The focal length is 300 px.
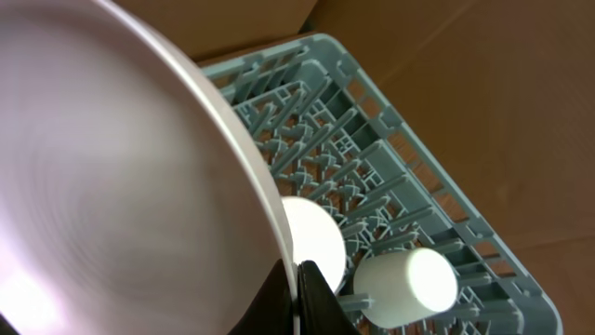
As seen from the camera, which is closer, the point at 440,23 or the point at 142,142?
the point at 142,142

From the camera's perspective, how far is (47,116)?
0.392 feet

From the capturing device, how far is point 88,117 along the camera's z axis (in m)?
0.116

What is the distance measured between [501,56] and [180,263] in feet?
1.536

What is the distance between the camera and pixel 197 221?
118 mm

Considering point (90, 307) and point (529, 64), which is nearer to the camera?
point (90, 307)

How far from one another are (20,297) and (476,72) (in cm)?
52.4

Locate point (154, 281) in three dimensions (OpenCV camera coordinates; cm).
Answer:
(-6.4, 5.3, 13.7)

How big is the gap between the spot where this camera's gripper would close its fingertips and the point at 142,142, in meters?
0.075

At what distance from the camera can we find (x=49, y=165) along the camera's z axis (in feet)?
0.421

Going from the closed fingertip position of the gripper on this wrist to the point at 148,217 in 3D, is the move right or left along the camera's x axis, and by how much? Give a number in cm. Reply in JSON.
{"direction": "left", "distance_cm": 6.2}

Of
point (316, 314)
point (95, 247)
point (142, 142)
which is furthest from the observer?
point (95, 247)

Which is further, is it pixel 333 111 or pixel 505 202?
pixel 505 202

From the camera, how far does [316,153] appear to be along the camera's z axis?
1.390 feet

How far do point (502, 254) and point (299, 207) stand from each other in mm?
299

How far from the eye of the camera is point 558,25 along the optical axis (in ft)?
1.164

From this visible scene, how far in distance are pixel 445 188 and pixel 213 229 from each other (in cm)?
37.2

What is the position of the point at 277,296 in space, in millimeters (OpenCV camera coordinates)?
(-4, 30, 69)

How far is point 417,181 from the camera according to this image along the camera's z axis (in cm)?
42.1

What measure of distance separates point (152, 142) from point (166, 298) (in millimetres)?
74

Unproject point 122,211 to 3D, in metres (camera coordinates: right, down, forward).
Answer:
(-0.074, 0.020, 0.129)

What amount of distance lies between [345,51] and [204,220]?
36.0 cm

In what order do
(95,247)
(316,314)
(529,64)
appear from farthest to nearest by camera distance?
(529,64), (95,247), (316,314)

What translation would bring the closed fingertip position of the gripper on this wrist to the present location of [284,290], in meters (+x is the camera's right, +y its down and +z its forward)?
(-0.002, -0.005, -0.022)

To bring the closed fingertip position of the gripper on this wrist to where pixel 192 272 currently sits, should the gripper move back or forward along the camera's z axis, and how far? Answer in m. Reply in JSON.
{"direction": "forward", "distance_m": 0.033}

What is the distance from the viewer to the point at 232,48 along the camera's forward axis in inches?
17.63

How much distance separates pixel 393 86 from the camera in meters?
0.518
